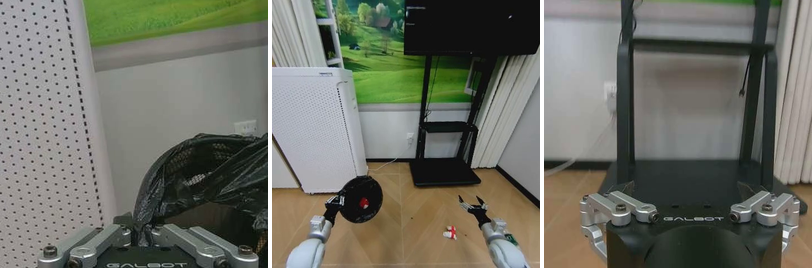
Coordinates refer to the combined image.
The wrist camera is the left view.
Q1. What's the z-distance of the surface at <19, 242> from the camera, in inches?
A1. Roughly 20.7 inches from the viewpoint.

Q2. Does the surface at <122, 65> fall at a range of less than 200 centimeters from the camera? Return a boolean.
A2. true

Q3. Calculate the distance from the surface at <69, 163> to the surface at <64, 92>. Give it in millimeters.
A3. Estimated: 127 millimeters.

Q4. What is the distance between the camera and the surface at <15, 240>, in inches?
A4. It's 20.7 inches away.

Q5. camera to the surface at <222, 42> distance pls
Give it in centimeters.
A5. 106.3 centimeters.

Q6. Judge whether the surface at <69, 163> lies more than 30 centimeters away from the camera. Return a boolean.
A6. true

